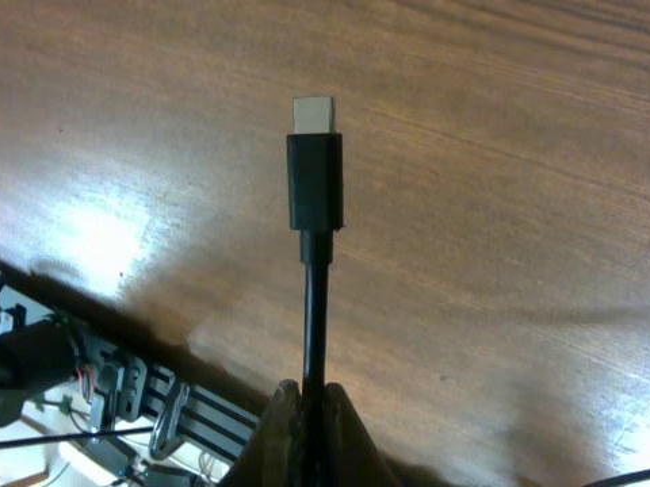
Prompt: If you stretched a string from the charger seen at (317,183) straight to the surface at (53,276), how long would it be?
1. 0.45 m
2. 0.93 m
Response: 1. 0.45 m

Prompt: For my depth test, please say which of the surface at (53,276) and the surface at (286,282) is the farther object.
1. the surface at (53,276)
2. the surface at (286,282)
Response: 1. the surface at (53,276)

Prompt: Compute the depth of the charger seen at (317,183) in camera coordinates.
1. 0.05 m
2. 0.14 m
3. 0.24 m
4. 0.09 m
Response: 4. 0.09 m

